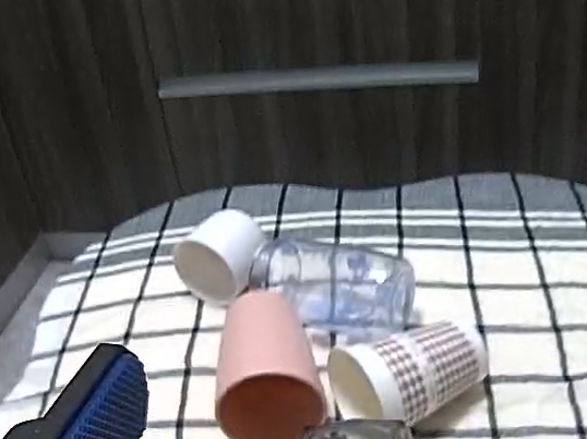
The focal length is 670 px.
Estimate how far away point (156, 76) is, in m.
1.186
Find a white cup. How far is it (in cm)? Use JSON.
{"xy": [217, 255], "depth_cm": 53.4}
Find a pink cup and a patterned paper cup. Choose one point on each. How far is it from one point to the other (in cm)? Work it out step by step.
Pink cup: at (265, 373), depth ~ 39.6 cm
Patterned paper cup: at (411, 373), depth ~ 41.1 cm
Gap in the image plane ~ 9.0 cm
Depth gap = 41.1 - 39.6 = 1.5 cm
Total distance = sqrt(gap in the image plane**2 + depth gap**2) = sqrt(9.0**2 + 1.5**2) = 9.1 cm
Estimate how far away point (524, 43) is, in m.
1.120
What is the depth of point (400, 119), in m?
1.202
